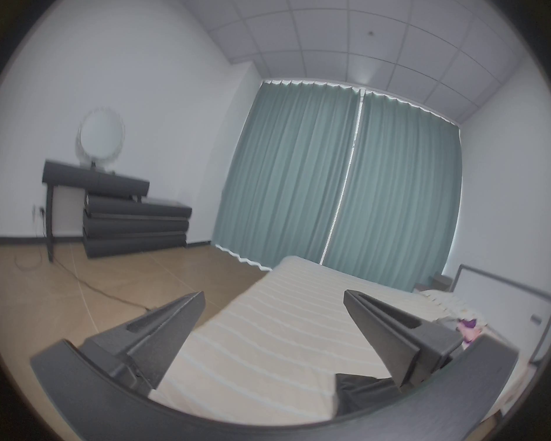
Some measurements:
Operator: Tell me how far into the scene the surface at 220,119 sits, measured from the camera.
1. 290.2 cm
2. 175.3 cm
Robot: 2
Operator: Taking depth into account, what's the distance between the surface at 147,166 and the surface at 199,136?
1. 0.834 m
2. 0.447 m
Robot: 1
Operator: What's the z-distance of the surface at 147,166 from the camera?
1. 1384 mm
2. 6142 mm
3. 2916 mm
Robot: 1
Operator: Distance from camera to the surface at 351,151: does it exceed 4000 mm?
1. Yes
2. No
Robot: 2
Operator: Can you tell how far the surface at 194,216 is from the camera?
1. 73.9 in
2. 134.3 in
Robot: 1
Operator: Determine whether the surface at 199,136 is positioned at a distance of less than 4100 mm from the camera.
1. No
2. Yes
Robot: 2
